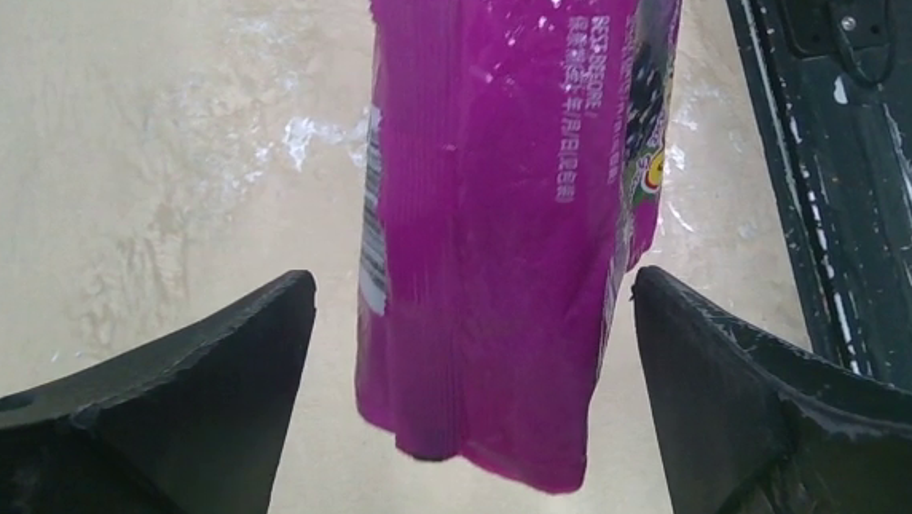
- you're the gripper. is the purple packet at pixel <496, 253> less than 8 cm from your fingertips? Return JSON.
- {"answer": true}
